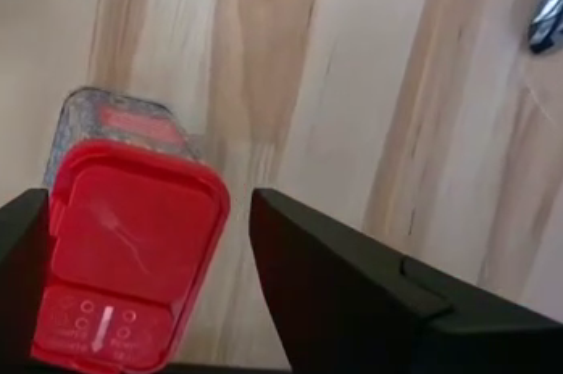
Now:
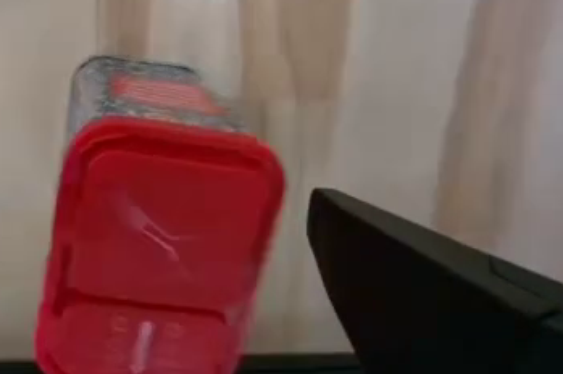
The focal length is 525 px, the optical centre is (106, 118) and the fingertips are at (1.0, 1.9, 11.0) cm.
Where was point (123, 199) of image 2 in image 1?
[101, 205]
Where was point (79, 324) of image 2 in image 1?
[54, 304]
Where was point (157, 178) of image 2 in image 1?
[129, 191]
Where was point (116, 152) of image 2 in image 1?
[100, 168]
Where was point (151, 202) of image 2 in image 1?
[122, 209]
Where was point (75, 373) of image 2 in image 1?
[46, 346]
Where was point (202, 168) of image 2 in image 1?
[165, 187]
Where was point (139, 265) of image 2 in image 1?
[107, 259]
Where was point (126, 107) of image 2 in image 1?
[111, 133]
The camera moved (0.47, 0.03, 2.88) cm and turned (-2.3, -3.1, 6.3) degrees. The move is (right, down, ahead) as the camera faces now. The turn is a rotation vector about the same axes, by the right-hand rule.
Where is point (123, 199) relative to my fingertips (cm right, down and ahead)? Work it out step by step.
Same point in image 1: (101, 205)
Lens distortion: small
Corrected for the turn = (101, 205) rotated by (2.3, 3.1, -6.3) degrees = (138, 182)
Shift in y = 182 - 199 = -17 px
Pixels from centre = 182 - 118 = 64 px
Depth = (focal length * move down - pixels from centre * move ahead) / shift = (525 * 0.03 - 64 * 2.88) / (-17) = (15.75 - 184.32) / (-17) = -168.57 / (-17) = 9.9 cm
Right of the camera = (x - centre x) * depth / focal length = (123 - 106) * 9.9 / 525 = 0.3 cm
Down from the camera = (y - centre y) * depth / focal length = (199 - 118) * 9.9 / 525 = 1.5 cm
From the fingertips = (right, down, depth) - fingertips = (0.3, 1.5, 9.9) - (1.0, 1.9, 11.0) = (-0.7, -0.4, -1.1) cm
If I closed now, would that point be between the fingertips? yes
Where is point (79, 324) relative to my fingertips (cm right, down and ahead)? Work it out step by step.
Same point in image 1: (54, 304)
Lens distortion: small
Corrected for the turn = (54, 304) rotated by (2.3, 3.1, -6.3) degrees = (102, 283)
Shift in y = 283 - 324 = -41 px
Pixels from centre = 283 - 118 = 165 px
Depth = (focal length * move down - pixels from centre * move ahead) / shift = (525 * 0.03 - 165 * 2.88) / (-41) = (15.75 - 475.2) / (-41) = -459.45 / (-41) = 11.2 cm
Right of the camera = (x - centre x) * depth / focal length = (79 - 106) * 11.2 / 525 = -0.6 cm
Down from the camera = (y - centre y) * depth / focal length = (324 - 118) * 11.2 / 525 = 4.4 cm
From the fingertips = (right, down, depth) - fingertips = (-0.6, 4.4, 11.2) - (1.0, 1.9, 11.0) = (-1.6, 2.5, 0.2) cm
If I closed now, would that point be between the fingertips? no
